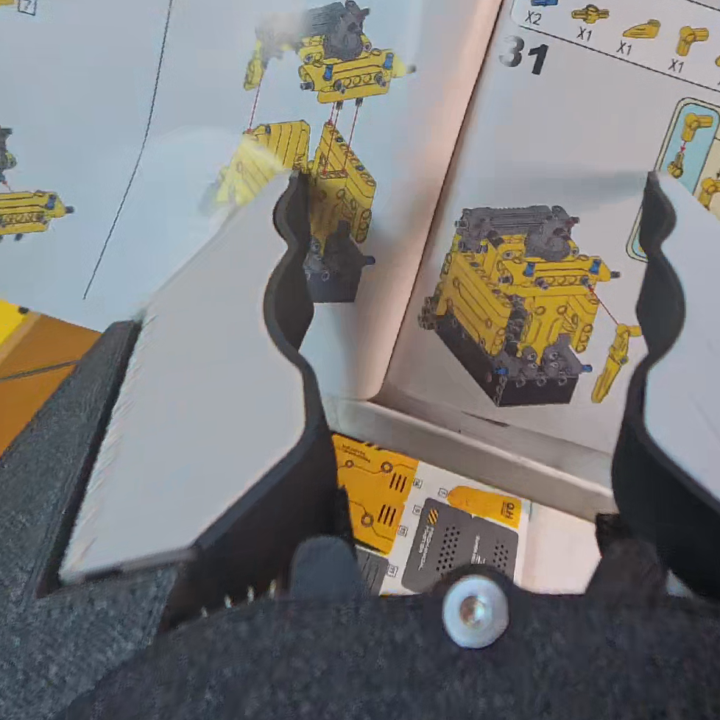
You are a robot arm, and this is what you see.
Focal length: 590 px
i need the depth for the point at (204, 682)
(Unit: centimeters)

around 5.8 centimeters

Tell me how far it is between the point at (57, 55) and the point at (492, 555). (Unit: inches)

around 10.7 inches

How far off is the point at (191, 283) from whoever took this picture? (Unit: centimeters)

around 10.2 centimeters

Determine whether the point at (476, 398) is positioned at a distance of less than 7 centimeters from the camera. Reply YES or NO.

NO

